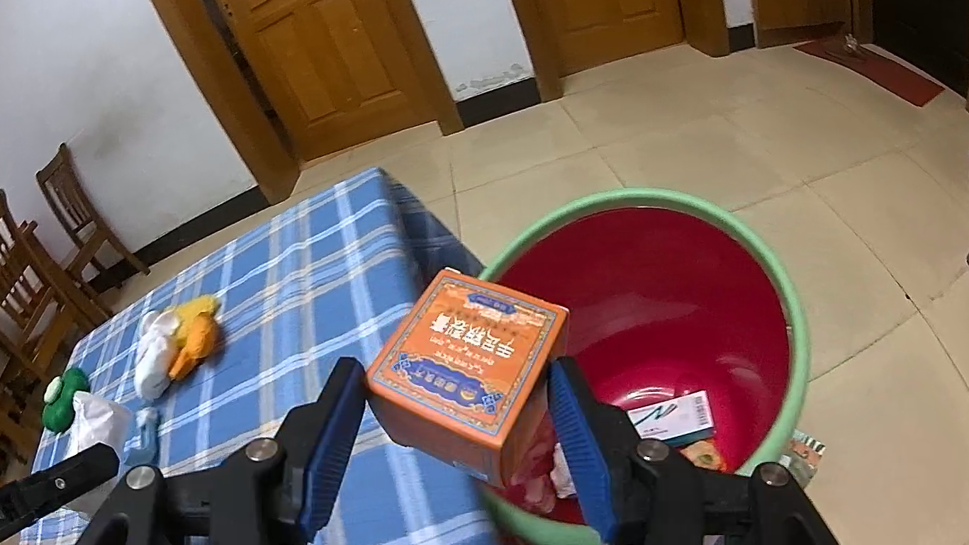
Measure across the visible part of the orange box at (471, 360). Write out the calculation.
Physical size ≈ 5.4 cm
Edges: (431, 454), (503, 286)
Size in the image = √((503 - 431)² + (454 - 286)²) = 183 px
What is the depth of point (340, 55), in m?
1.794
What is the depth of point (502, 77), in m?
1.674
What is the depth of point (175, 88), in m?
1.533
